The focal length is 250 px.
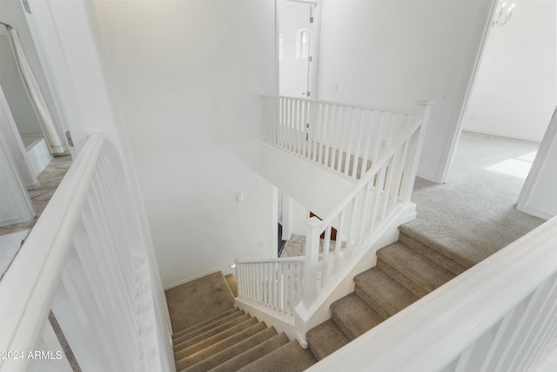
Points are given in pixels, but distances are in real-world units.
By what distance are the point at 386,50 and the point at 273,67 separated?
1.70 m

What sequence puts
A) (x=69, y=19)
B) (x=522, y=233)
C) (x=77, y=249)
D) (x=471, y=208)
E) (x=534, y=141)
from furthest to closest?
(x=534, y=141) > (x=471, y=208) > (x=522, y=233) > (x=69, y=19) > (x=77, y=249)

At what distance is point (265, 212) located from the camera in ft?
16.4

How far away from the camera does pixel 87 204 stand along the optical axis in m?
0.82

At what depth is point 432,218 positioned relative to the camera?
2350 millimetres

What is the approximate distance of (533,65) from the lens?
15.8ft

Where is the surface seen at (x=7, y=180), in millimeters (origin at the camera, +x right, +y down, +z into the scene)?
(-2308, -44, 2137)

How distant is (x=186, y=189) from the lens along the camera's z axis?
13.1ft

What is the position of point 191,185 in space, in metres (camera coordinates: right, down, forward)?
(-1.40, -0.01, 4.01)

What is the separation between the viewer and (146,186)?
3.69 metres

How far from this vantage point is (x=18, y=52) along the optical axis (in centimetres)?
330

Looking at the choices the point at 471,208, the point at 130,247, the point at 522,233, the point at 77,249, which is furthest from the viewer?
the point at 471,208

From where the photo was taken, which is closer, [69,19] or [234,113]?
[69,19]

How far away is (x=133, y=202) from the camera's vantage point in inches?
70.8

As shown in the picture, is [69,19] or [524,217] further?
[524,217]

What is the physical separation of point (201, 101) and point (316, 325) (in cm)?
324

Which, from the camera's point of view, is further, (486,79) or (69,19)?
(486,79)

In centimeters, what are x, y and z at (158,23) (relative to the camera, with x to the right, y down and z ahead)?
(-151, -206, 318)

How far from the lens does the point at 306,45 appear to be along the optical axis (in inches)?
212

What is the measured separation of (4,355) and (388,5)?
13.7 feet

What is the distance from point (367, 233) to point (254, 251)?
3329 mm

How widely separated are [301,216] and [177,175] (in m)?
4.96

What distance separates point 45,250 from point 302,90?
18.1 feet
